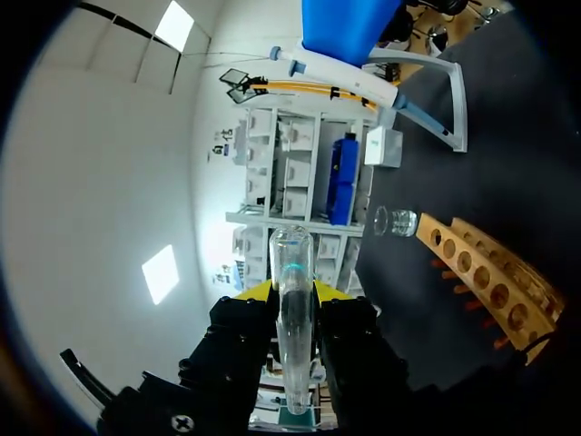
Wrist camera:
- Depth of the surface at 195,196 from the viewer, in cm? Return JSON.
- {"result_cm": 251.7}
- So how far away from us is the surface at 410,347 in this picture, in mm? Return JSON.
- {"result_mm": 264}
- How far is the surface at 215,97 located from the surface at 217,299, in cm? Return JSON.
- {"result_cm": 330.8}
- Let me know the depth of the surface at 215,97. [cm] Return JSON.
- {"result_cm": 210.2}
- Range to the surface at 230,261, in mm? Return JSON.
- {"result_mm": 2779}
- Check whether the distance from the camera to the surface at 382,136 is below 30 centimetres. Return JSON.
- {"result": false}
